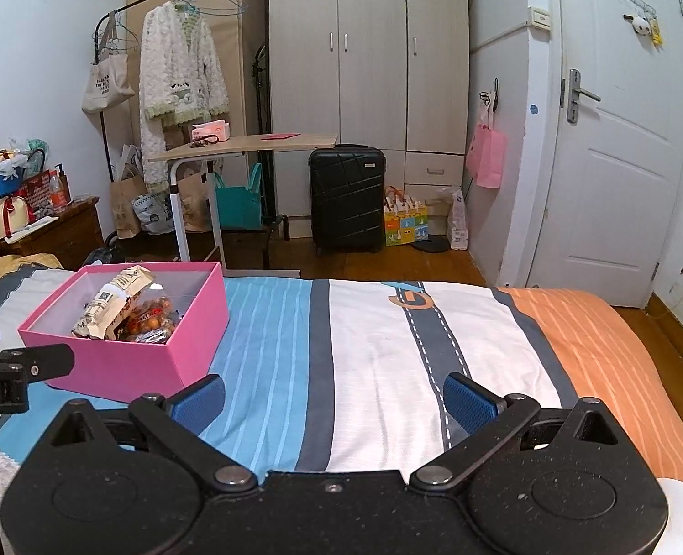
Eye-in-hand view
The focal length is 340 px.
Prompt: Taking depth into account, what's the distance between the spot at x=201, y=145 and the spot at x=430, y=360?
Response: ~95.9 centimeters

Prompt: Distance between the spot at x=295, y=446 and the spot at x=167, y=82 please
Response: ~140.2 centimeters

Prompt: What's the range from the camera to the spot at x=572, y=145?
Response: ~100.9 centimeters

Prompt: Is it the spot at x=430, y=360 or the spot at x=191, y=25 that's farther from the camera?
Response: the spot at x=191, y=25

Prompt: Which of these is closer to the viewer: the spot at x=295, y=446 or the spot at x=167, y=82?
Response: the spot at x=295, y=446

